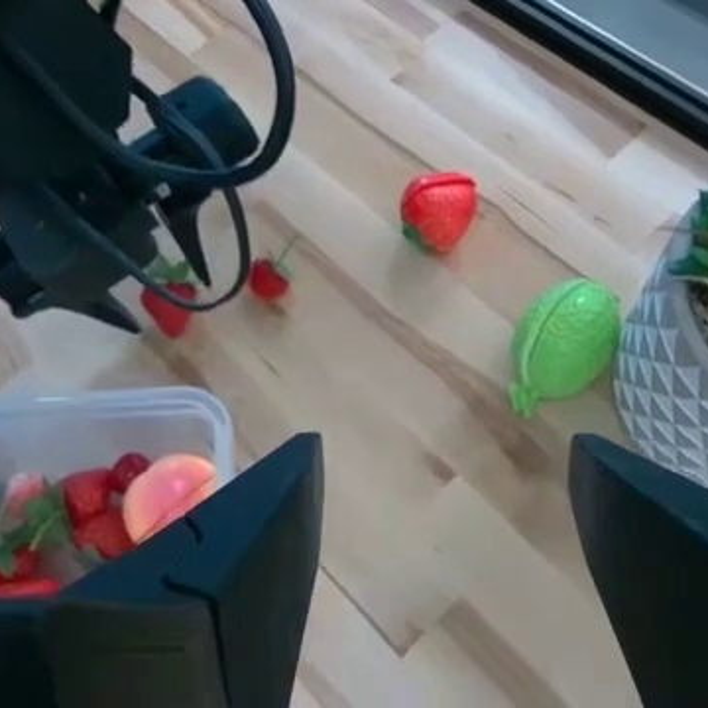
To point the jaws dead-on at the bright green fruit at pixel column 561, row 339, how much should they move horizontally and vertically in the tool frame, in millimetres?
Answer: right 75 mm; down 58 mm
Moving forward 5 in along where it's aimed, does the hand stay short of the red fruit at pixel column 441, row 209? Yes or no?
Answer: yes
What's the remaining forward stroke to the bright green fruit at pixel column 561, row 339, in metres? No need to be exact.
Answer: around 0.23 m
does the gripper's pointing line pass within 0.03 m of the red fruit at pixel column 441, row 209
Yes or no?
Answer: yes
